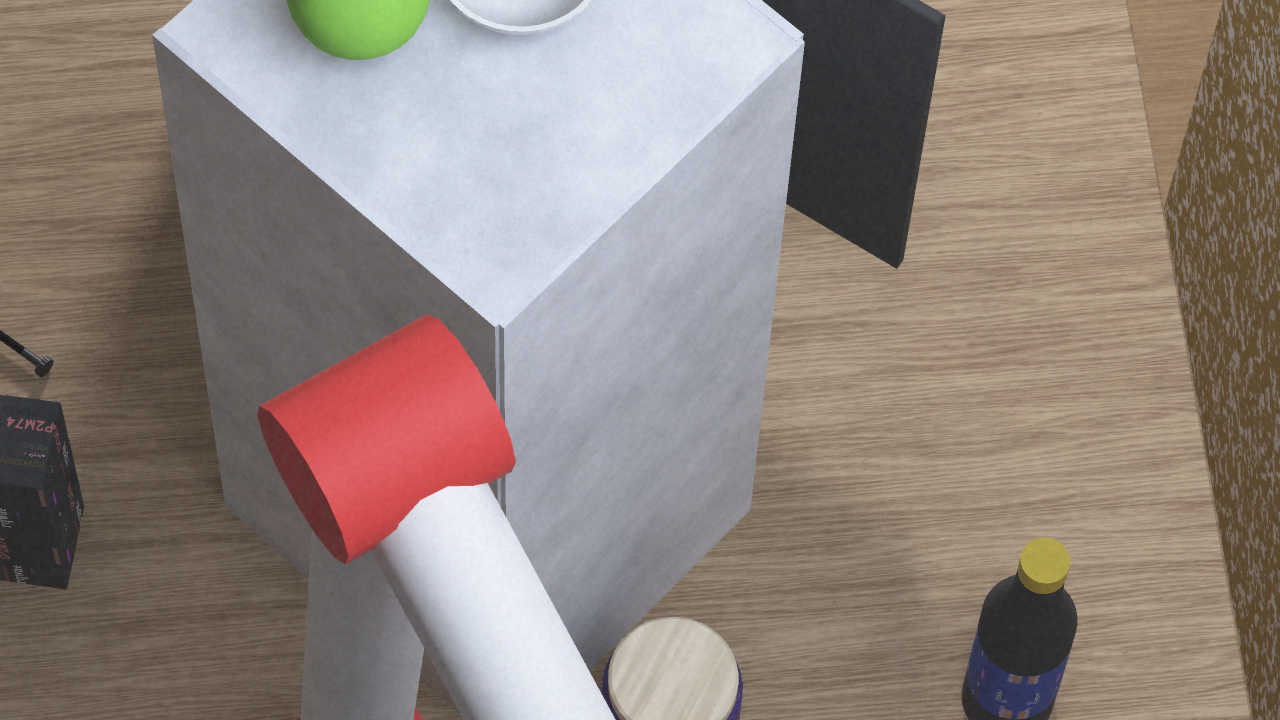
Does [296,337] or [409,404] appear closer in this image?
[409,404]

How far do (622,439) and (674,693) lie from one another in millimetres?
211

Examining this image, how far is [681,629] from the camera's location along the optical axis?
2.73 metres

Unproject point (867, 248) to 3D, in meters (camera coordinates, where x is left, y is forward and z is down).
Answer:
(-0.150, 2.906, -0.073)

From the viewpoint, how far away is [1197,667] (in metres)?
2.88

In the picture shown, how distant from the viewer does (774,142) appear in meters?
2.42

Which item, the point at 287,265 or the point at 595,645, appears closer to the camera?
the point at 287,265

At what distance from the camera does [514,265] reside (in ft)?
7.50

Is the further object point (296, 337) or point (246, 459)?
point (246, 459)

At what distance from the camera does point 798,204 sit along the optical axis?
2.91 meters

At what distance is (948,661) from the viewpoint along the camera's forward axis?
2.87 metres

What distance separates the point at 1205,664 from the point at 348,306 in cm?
73.4

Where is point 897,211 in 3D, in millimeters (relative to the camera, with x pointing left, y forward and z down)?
(-166, 2838, -95)

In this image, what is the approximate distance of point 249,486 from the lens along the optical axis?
2.83 metres

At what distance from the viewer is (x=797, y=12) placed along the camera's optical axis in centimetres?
270.1

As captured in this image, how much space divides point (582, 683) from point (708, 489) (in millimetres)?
687

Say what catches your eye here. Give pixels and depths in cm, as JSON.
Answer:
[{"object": "bottle", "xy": [1022, 639], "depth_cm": 271.3}]

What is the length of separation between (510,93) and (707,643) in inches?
20.35
